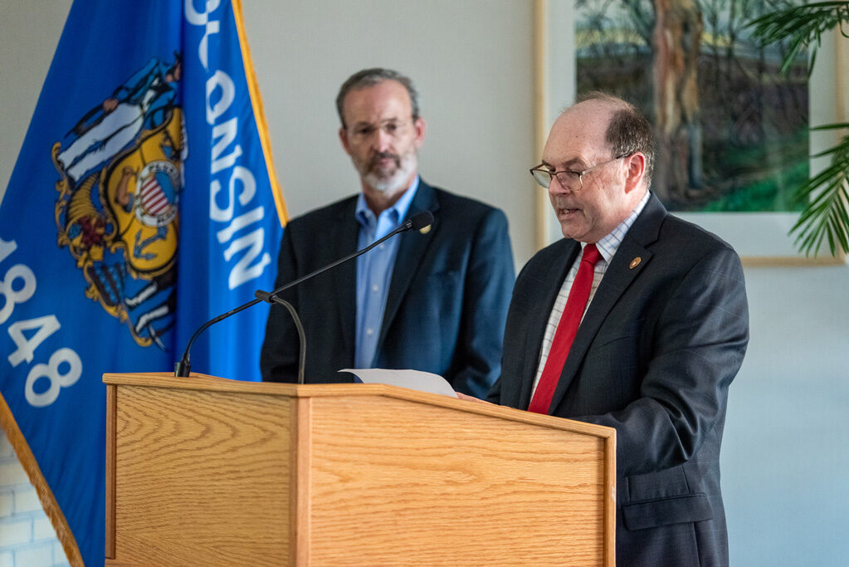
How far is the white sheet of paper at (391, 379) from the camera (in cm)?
353.8
